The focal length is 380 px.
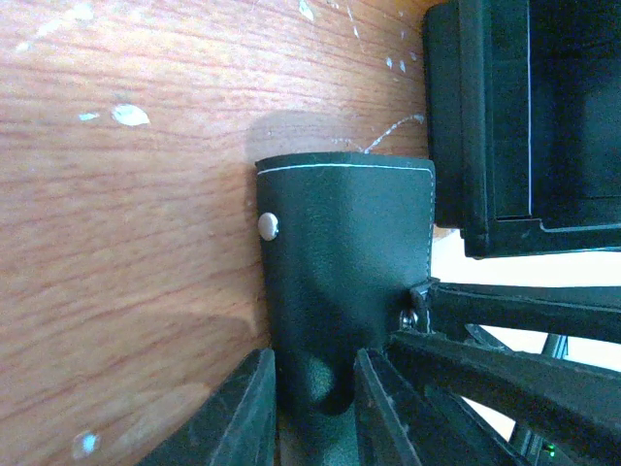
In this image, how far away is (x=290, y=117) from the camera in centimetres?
9.2

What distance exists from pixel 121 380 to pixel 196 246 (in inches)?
1.03

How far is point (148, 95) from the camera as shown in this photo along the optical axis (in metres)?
0.064

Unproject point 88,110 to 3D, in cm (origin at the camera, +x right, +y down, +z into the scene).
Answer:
(-3.3, -1.9, 5.7)

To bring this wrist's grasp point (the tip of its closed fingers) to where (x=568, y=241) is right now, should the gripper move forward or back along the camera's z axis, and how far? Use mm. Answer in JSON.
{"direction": "forward", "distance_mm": 42}

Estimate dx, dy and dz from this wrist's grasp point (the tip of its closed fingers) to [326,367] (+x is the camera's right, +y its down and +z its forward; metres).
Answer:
(0.003, -0.004, -0.007)

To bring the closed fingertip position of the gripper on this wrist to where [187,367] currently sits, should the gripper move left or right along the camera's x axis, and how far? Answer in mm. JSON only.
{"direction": "left", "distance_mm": 24}

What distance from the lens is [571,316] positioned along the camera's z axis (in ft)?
0.304

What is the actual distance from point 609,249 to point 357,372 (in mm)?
116

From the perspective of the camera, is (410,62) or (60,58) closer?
(60,58)

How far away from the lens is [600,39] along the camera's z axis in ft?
0.660

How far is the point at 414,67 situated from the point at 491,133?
0.040 metres

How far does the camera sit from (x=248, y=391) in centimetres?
7.1

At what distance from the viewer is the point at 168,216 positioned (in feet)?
0.223

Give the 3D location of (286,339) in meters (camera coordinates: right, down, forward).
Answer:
(-0.005, 0.024, 0.088)

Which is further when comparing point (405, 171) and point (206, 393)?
point (405, 171)

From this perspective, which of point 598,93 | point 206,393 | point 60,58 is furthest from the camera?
point 598,93

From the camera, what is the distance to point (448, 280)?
17.9 centimetres

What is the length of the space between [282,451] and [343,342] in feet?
0.102

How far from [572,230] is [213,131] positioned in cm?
13.2

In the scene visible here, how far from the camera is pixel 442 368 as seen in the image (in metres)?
0.088

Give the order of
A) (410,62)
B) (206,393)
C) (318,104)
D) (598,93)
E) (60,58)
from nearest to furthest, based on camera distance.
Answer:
(60,58), (206,393), (318,104), (410,62), (598,93)

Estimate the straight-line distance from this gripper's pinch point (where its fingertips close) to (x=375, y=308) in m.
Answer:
0.023

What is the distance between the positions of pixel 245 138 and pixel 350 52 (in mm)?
52

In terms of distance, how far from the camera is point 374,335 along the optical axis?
0.097m

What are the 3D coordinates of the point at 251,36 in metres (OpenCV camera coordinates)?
(-0.012, -0.043, 0.081)
